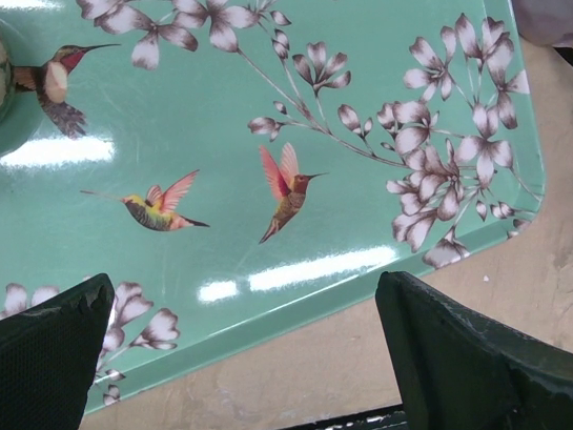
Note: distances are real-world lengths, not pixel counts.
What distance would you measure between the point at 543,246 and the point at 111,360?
36.4 cm

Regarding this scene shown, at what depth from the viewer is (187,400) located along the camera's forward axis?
1.068 ft

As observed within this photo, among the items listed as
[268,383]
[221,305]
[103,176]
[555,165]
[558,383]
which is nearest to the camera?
[558,383]

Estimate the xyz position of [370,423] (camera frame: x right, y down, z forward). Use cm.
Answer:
(6.8, 16.8, 36.8)

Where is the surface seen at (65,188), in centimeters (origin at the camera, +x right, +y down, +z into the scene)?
(-14.0, -1.7, 28.3)

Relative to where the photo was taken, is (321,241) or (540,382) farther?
(321,241)

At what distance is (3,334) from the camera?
3.65 inches

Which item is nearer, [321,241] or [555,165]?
[321,241]

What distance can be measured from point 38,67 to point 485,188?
0.34 m

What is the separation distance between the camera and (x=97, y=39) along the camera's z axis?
27.8cm

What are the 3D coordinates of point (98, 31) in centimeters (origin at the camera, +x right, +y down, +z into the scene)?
(-11.8, -11.5, 27.8)

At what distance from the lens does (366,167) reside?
340 millimetres

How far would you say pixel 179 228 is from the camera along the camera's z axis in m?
0.31

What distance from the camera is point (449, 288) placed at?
0.38m

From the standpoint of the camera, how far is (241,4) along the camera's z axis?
0.30 meters

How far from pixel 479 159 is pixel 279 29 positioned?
191 millimetres

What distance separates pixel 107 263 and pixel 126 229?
2.5cm

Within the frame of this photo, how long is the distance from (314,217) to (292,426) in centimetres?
16.4

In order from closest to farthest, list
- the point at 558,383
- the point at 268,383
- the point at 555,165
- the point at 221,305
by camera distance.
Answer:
the point at 558,383 → the point at 221,305 → the point at 268,383 → the point at 555,165

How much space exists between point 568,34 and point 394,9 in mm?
134

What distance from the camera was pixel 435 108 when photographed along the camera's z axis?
0.35 m

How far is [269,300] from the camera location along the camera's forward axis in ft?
1.08

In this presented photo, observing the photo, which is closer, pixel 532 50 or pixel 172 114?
pixel 172 114
